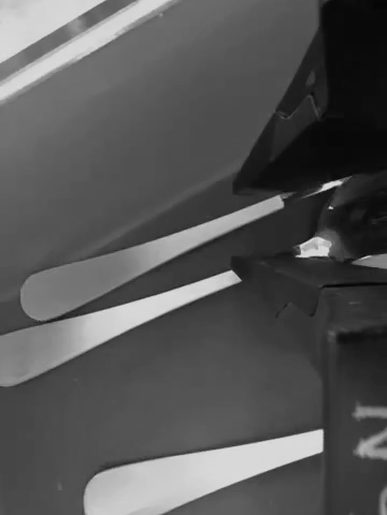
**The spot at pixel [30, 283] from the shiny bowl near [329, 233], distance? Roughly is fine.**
approx 0.10m

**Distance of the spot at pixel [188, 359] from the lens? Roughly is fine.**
It's roughly 0.11m from the lens.

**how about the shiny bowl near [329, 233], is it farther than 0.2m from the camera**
No.

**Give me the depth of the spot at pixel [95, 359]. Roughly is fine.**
0.12m or so.

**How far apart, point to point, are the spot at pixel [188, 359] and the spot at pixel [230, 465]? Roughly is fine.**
Approximately 0.03m.

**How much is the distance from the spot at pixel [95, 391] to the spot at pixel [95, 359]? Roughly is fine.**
They're about 0.01m apart.

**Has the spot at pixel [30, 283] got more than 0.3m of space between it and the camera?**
No.

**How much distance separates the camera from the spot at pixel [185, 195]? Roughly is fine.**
I'd say 0.12m.

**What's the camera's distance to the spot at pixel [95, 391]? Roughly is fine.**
Its depth is about 0.12m.

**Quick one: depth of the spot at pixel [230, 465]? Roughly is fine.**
0.11m, roughly.

